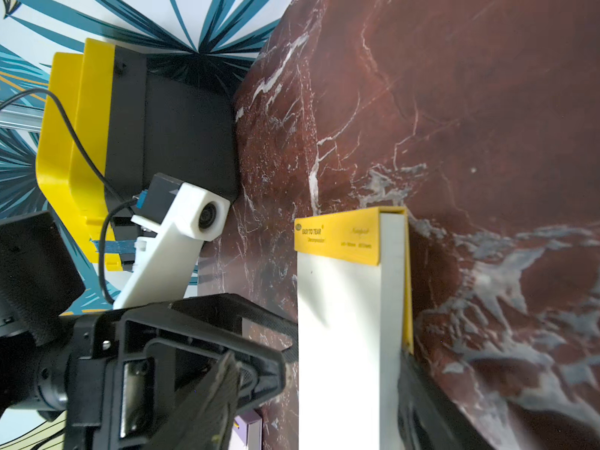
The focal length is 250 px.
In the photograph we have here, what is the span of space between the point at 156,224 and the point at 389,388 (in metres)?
0.162

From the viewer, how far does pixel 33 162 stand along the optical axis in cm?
50.4

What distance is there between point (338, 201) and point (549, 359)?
0.371 ft

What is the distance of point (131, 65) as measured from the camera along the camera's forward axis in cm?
28.3

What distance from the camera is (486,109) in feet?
0.284

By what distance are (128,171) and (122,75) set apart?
0.105m

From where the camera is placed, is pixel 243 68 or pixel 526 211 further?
pixel 243 68

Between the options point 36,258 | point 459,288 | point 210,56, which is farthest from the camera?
point 210,56

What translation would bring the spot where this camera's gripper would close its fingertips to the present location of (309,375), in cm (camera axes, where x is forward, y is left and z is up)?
(4.3, 0.0, -2.7)

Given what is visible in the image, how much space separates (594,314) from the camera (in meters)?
0.063

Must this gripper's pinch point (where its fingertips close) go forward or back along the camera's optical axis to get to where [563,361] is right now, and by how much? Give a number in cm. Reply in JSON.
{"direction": "back", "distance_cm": 2.7}

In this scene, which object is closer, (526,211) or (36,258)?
(526,211)

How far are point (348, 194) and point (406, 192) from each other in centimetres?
4.0

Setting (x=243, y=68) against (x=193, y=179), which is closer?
(x=193, y=179)

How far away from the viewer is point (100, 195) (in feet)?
0.798

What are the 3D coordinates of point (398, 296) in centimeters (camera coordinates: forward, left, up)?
(8.7, -3.5, -2.3)

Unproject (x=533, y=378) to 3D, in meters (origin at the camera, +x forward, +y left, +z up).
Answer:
(0.075, -0.072, -0.044)

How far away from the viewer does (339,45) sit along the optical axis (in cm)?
15.9

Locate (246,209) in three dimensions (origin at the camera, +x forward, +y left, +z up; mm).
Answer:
(306, 63, 18)

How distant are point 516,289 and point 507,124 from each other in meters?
0.051

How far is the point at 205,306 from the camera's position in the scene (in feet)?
0.615

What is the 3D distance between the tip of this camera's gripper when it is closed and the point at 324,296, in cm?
3.3

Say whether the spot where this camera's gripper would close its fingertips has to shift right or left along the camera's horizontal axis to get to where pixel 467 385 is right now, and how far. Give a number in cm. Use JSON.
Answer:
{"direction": "right", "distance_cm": 5.6}

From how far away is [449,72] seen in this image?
9.8 cm

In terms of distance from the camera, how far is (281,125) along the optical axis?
23.1 cm

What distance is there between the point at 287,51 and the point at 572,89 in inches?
8.21

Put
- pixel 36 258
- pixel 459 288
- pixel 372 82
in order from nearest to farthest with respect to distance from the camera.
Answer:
1. pixel 459 288
2. pixel 372 82
3. pixel 36 258
